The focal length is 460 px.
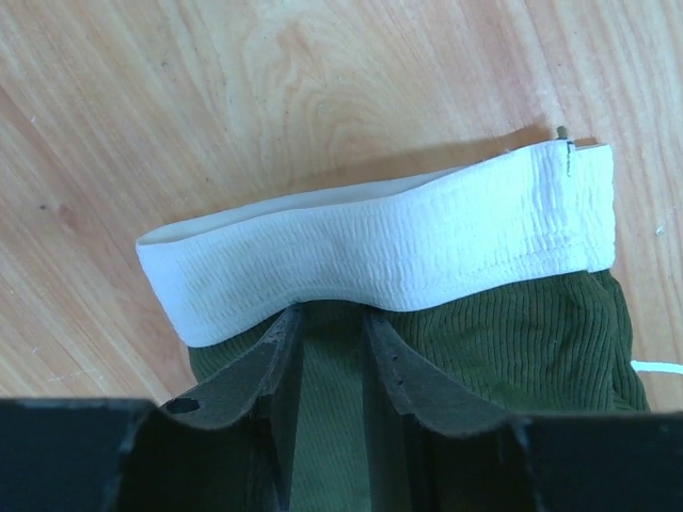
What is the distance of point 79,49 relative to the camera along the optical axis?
0.12m

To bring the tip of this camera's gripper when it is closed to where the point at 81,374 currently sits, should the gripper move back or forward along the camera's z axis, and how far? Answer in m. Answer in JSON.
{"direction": "forward", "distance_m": 0.023}

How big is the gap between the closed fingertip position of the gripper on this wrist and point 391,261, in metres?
0.03

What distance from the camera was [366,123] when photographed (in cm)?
12.9

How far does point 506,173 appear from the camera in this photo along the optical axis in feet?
0.39

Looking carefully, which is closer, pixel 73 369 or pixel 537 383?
pixel 537 383

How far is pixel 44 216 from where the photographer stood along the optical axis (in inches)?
5.76

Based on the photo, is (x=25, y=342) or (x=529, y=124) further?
(x=25, y=342)

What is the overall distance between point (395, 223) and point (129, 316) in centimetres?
10.1

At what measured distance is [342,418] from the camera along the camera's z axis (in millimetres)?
162

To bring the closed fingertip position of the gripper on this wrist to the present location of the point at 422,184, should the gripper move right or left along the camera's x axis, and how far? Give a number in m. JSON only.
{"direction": "right", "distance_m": 0.024}

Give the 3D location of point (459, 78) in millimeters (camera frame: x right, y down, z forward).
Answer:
(31, -47, 122)

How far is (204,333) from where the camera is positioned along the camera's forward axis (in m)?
0.14

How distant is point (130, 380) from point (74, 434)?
0.15 m

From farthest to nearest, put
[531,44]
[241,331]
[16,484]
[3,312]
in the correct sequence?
[3,312]
[241,331]
[531,44]
[16,484]

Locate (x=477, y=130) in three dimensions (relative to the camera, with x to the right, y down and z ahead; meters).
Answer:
(0.037, -0.035, 0.127)

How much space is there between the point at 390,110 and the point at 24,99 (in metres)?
0.11

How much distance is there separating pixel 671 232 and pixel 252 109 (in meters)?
0.13

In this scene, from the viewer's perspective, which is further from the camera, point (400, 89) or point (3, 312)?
point (3, 312)

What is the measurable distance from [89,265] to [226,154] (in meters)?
0.06

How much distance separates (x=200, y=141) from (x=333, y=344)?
7.4 cm

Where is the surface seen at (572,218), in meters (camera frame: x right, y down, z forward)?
(0.061, -0.010, 0.122)

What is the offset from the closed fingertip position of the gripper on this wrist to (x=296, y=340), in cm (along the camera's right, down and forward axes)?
(-0.9, 0.3, -3.0)

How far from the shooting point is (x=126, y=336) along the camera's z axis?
16.3 centimetres

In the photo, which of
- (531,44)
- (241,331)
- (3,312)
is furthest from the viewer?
(3,312)

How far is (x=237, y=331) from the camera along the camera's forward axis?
0.14 metres

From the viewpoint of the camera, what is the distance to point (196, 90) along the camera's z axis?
128mm
